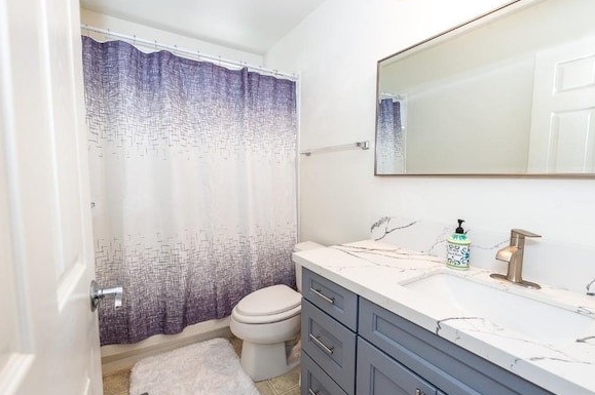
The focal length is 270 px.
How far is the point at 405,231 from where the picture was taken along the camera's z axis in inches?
53.9

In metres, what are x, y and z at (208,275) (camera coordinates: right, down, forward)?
(-0.63, 0.55, 1.87)

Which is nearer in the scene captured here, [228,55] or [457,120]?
[457,120]

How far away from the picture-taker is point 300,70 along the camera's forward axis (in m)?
2.08

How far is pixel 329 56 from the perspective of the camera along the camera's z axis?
1.80 meters

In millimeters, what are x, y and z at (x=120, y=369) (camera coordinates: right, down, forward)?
(-1119, 1092, 1676)

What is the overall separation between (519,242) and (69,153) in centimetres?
132

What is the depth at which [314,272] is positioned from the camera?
116cm

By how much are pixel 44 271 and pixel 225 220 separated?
1569 mm

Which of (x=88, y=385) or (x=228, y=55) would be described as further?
(x=228, y=55)

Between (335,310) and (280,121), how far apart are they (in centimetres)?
149

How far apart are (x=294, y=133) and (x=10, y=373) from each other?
2032mm

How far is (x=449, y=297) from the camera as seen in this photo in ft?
3.45

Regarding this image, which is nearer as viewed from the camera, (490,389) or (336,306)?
(490,389)

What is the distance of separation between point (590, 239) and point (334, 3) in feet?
5.77

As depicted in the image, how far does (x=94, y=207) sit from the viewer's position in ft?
4.92

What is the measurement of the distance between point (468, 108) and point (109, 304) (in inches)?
84.9

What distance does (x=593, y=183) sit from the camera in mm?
851

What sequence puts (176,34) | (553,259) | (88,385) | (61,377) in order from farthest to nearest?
(176,34) → (553,259) → (88,385) → (61,377)

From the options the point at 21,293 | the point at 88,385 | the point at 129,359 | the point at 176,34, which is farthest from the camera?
the point at 176,34

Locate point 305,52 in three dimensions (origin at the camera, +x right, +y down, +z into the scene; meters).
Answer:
(0.06, -1.08, 2.00)

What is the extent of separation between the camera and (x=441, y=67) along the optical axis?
122 cm

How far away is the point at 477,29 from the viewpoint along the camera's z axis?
109 cm
